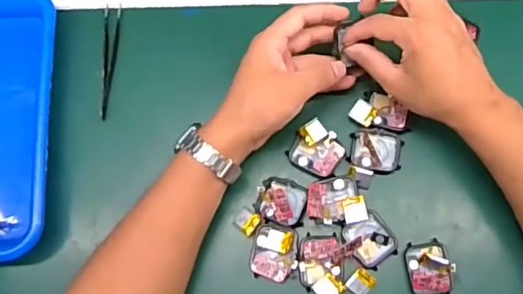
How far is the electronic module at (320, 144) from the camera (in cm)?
49.1
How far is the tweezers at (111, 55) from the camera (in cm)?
51.8
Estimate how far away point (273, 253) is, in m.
0.464
